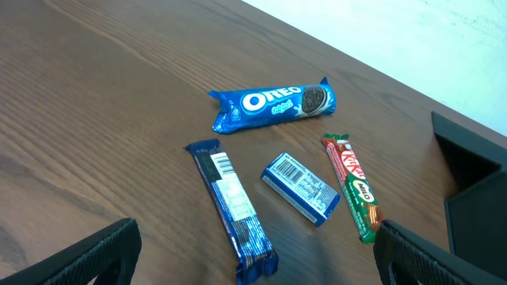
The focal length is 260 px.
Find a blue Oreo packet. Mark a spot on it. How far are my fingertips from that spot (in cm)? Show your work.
Where the fingertips would meet: at (253, 234), depth ~ 9.5 cm
Blue Oreo packet: at (259, 107), depth ~ 29.9 cm
Ahead = object depth - fingertip depth = 29.9 - 9.5 = 20.4 cm
Right of the fingertips ~ 0.5 cm
Down from the fingertips ~ -7.5 cm
Total distance = sqrt(ahead**2 + right**2 + down**2) = sqrt(20.4**2 + 0.5**2 + (-7.5)**2) = 21.7 cm
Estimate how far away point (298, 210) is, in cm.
26.3
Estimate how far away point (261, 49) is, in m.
0.47
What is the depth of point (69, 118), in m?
0.26
